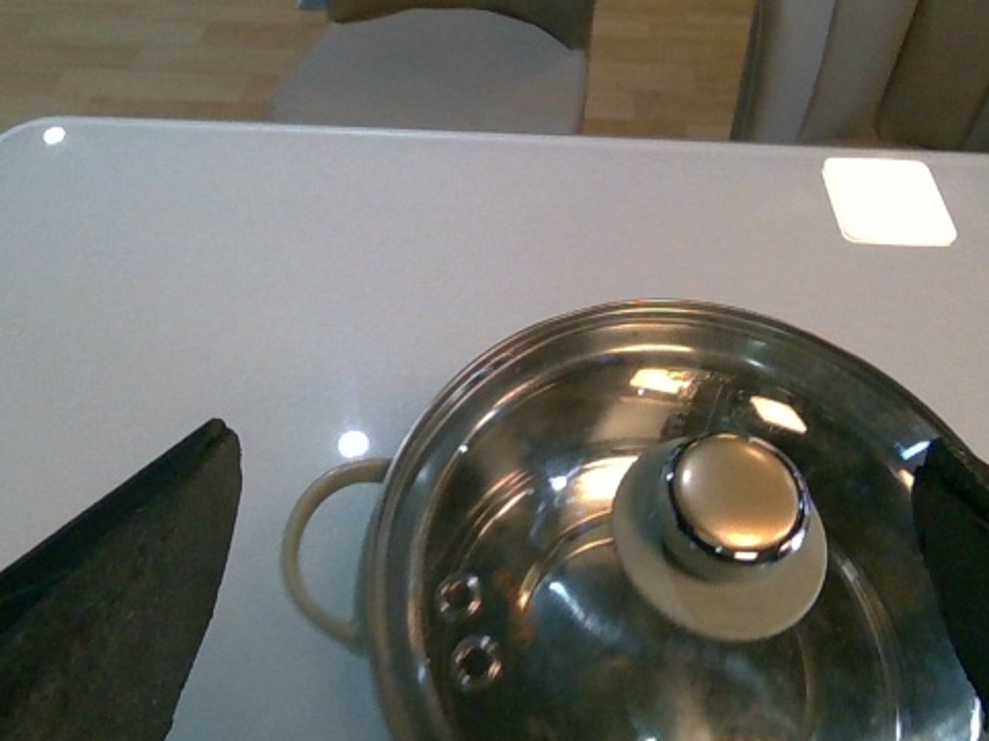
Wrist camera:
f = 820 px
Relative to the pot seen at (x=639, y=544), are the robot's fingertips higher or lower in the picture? higher
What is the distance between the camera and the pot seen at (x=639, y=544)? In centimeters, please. 26.3
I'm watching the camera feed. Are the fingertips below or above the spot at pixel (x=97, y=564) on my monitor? above
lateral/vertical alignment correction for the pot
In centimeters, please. 3.6 right and 13.4 down
